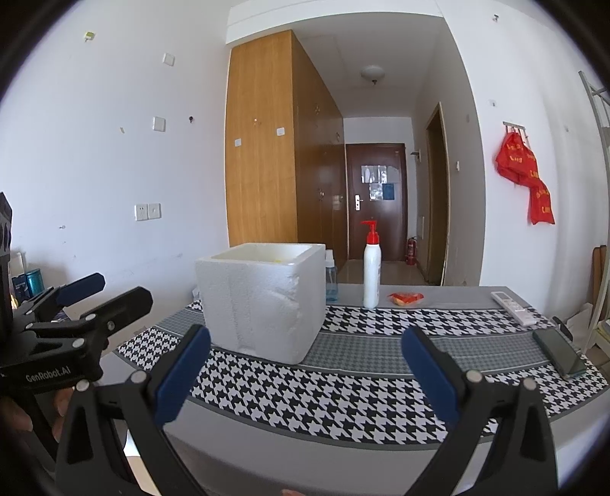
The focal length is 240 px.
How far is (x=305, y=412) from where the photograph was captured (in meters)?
0.24

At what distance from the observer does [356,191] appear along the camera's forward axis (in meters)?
3.78

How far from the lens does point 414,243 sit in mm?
3500

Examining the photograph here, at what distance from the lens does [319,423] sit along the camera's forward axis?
22.2cm

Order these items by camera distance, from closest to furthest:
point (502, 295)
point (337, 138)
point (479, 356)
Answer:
point (479, 356), point (502, 295), point (337, 138)

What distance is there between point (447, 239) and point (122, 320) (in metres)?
2.37

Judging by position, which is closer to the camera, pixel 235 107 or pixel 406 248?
pixel 235 107

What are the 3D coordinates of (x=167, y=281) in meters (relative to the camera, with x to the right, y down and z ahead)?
(-0.818, 0.130, 1.216)

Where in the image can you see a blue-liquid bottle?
(330,280)

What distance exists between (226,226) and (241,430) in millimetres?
1704

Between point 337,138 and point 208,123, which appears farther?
point 337,138

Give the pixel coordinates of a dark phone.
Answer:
(558, 352)

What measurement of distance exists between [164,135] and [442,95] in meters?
2.29

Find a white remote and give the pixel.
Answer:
(512,307)

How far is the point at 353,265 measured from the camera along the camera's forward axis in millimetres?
3682

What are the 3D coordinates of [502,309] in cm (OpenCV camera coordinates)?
(49.0, 12.3, 41.5)

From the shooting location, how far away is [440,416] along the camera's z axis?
61mm

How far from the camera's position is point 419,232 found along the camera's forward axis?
131.85 inches

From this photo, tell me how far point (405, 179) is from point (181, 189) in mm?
3415

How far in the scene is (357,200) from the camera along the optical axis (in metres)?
3.82
